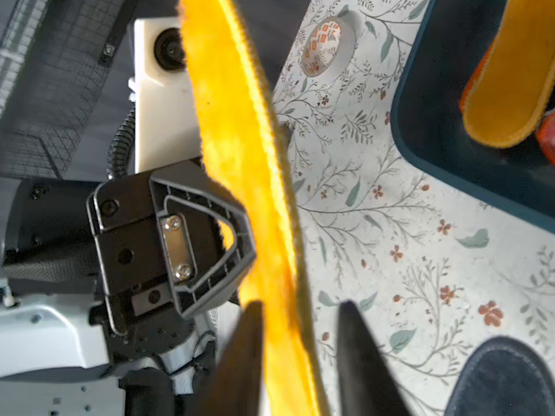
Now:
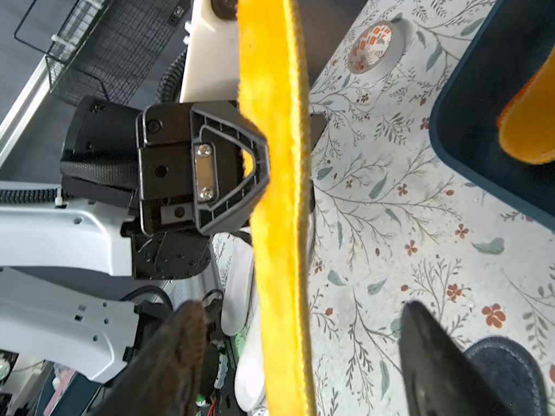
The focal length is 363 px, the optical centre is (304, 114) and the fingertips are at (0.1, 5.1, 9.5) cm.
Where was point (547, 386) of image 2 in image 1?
out of view
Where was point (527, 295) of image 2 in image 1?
[520, 286]
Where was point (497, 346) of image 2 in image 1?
[500, 348]
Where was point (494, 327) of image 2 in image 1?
[493, 326]
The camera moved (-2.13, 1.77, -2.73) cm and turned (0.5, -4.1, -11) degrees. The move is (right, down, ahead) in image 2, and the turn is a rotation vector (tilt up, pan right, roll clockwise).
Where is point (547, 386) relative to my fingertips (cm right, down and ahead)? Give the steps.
In image 1: out of view, so can't triangulate
Estimated depth ≈ 23.9 cm
Right of the camera ≈ 16.1 cm
Down from the camera ≈ 16.7 cm
From the fingertips = (right, down, depth) - fingertips = (16.1, 16.7, 23.9) - (0.1, 5.1, 9.5) = (16.0, 11.6, 14.4) cm
Between the fingers? no
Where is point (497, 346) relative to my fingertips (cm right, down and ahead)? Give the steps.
In image 1: (500, 348)
Lens distortion: small
With the camera's turn undone = (500, 348) rotated by (-0.5, 4.1, 11) degrees = (484, 399)
Disparity in y = 399 - 346 = 53 px
Pixels from centre = 399 - 114 = 285 px
Depth = (focal length × move down - pixels from centre × move ahead) / disparity = (363 × 1.77 - 285 × (-2.73)) / 53 = (642.51 - (-778.05)) / 53 = 1420.56 / 53 = 26.8 cm
Right of the camera ≈ 14.3 cm
Down from the camera ≈ 16.0 cm
From the fingertips = (right, down, depth) - fingertips = (14.3, 16.0, 26.8) - (0.1, 5.1, 9.5) = (14.2, 10.9, 17.3) cm
Between the fingers? no
